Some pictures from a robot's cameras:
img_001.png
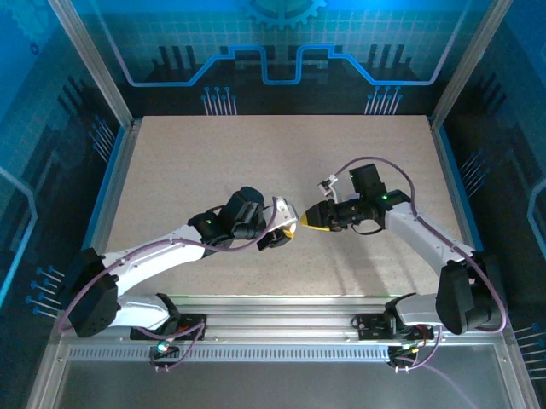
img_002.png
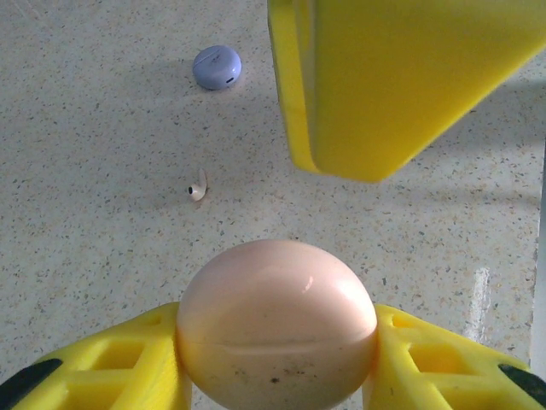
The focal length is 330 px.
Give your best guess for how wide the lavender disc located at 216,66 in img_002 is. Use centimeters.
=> Around 4.9 centimeters across.
